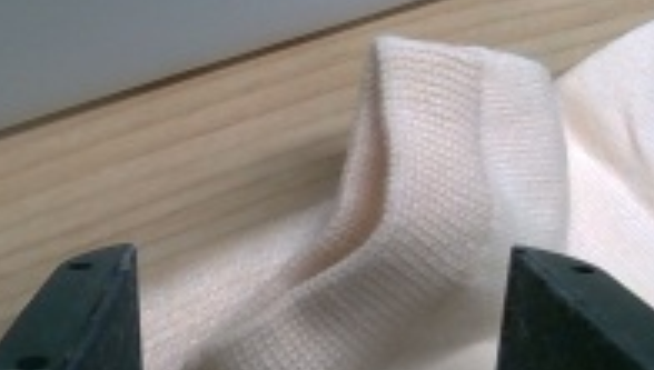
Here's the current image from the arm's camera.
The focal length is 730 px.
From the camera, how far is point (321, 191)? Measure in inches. ~5.8 inches
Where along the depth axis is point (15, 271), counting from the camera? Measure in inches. ~4.8 inches
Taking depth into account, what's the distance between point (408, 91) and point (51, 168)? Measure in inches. ~2.8 inches
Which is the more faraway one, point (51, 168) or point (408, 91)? Point (51, 168)
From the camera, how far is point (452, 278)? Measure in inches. ~3.8 inches
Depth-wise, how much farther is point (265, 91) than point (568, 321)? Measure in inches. ~3.0 inches
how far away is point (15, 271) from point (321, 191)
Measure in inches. ~2.4 inches
